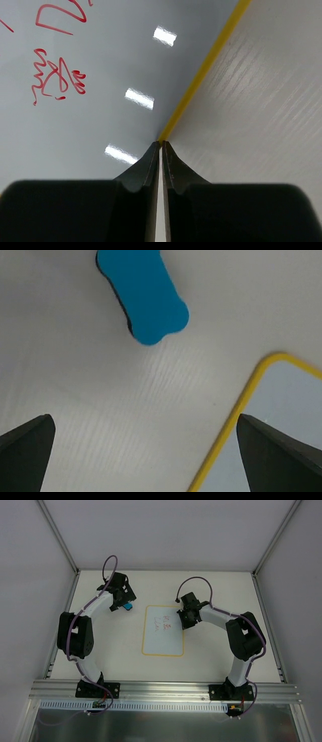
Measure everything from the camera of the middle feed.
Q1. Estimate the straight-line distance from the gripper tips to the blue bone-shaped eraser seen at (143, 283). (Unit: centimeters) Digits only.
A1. 9.6

